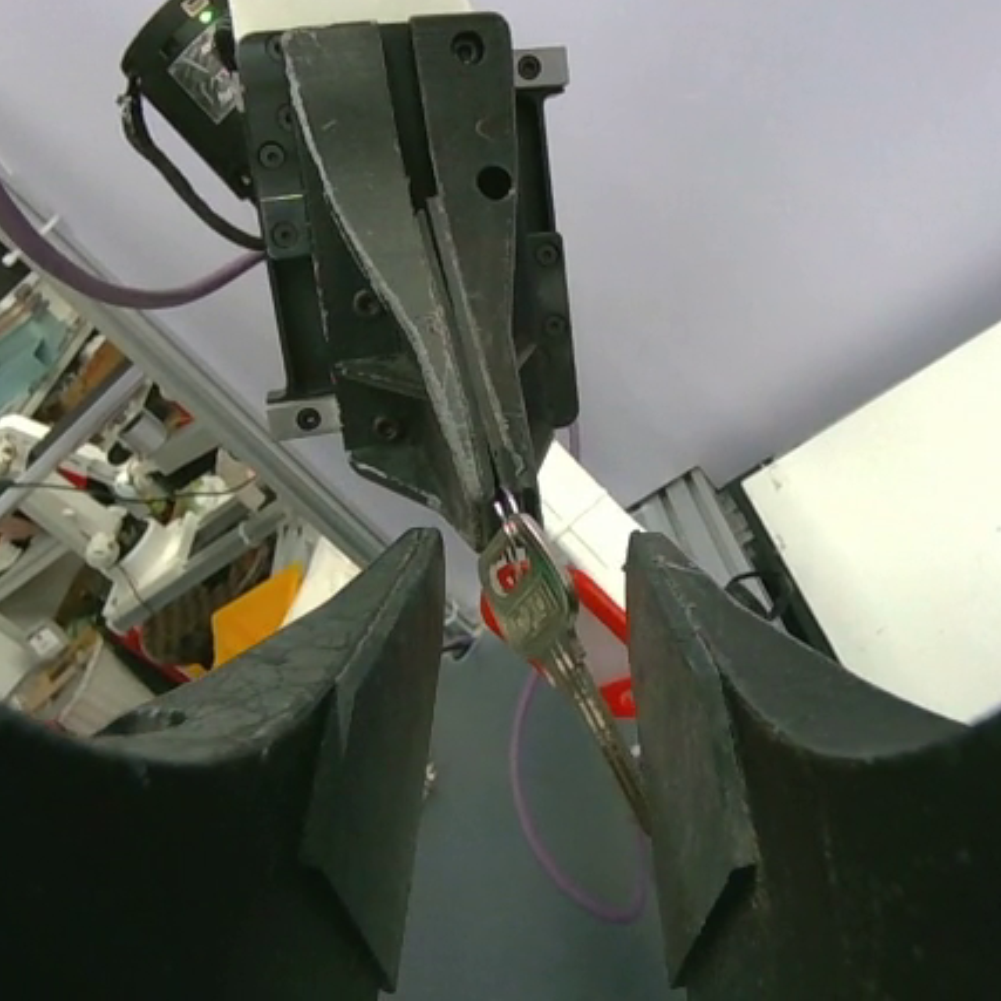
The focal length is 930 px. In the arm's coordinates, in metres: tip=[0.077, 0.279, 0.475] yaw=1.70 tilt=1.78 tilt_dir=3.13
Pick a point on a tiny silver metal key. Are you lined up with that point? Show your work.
Tiny silver metal key: pixel (526, 584)
Where the gripper would land if it went straight down: (562, 583)
Error right in the picture ≈ -0.007 m
Error up in the picture ≈ 0.002 m
Picture right, in the arm's axes = (cos(yaw), sin(yaw)) = (cos(1.70), sin(1.70)) = (-0.129, 0.992)
Picture up, in the arm's axes = (-sin(yaw), cos(yaw)) = (-0.992, -0.129)
Move = error right × picture right + error up × picture up = -0.007 × (-0.129, 0.992) + 0.002 × (-0.992, -0.129) = (-0.001, -0.007) m
New position = tip + move = (0.077, 0.279) + (-0.001, -0.007) = (0.076, 0.272) m
Distance to move = √((-0.001)² + (-0.007)²) = 0.007 m
Lined up (within 0.02 m)? 0.007 < 0.02, so yes
